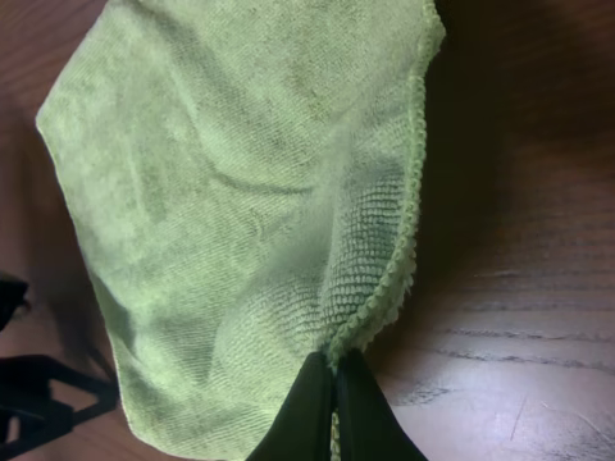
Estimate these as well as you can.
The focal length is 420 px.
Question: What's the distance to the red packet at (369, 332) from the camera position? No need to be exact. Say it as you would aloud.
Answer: Not in view.

